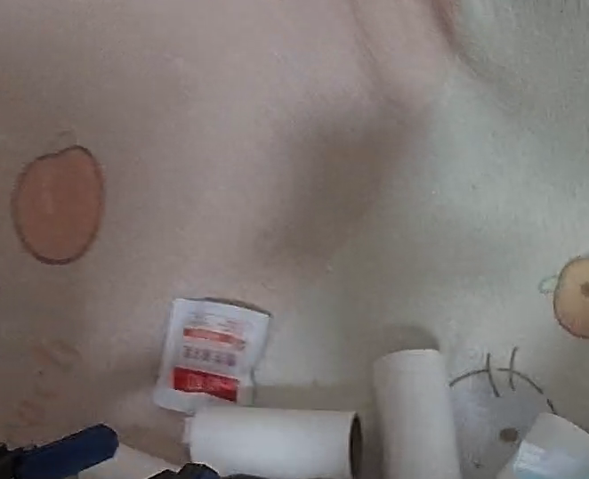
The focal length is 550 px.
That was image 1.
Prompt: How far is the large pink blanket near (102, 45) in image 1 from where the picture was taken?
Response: The large pink blanket near (102, 45) in image 1 lies at roughly 30.3 centimeters from the camera.

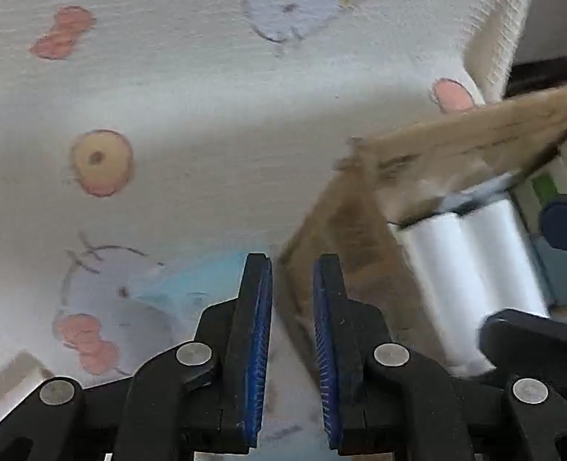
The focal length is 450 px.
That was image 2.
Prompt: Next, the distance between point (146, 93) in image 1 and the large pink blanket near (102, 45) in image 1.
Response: Straight-line distance, point (146, 93) in image 1 to the large pink blanket near (102, 45) in image 1: 4.4 centimeters.

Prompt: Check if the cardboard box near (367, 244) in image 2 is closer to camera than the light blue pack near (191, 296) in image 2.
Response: yes

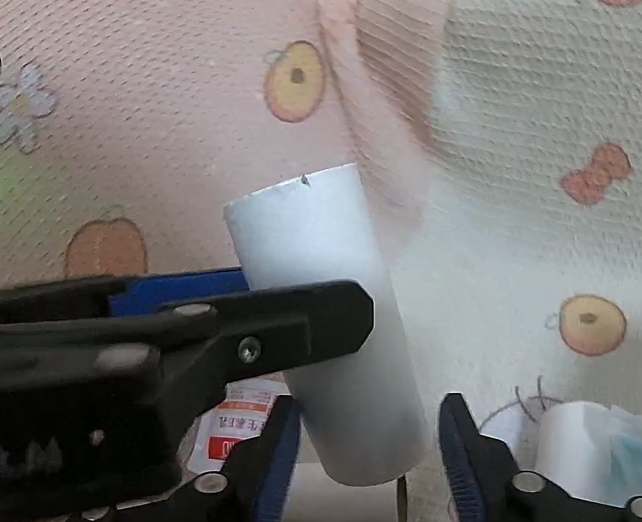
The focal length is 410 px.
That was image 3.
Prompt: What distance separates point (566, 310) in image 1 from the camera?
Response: Point (566, 310) in image 1 appears at a camera distance of 30.6 centimeters.

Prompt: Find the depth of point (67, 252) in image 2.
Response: Point (67, 252) in image 2 appears at a camera distance of 32.5 centimeters.

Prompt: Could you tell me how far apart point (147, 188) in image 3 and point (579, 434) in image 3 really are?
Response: The direct distance between point (147, 188) in image 3 and point (579, 434) in image 3 works out to 29.9 centimeters.

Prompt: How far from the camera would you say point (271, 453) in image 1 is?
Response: Point (271, 453) in image 1 sits 27.2 centimeters from the camera.

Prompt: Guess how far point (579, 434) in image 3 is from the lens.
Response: The estimated depth of point (579, 434) in image 3 from the camera is 15.3 centimeters.

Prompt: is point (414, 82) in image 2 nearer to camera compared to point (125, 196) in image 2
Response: no

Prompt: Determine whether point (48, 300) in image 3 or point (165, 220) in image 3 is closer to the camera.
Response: Of point (48, 300) in image 3 and point (165, 220) in image 3, the one in front from the camera's view is point (48, 300) in image 3.

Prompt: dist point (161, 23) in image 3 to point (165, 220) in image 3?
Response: Measured in 3D, the distance from point (161, 23) in image 3 to point (165, 220) in image 3 is 15.7 centimeters.

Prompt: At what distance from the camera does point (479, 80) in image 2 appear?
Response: The z-distance from the camera to point (479, 80) in image 2 is 45.6 centimeters.

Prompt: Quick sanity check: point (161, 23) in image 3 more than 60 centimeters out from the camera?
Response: no

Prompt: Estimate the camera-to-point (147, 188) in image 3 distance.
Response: From where the picture was taken, point (147, 188) in image 3 is about 26.4 centimeters away.

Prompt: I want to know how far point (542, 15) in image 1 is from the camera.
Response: Measured from the camera, point (542, 15) in image 1 is 24.9 centimeters away.

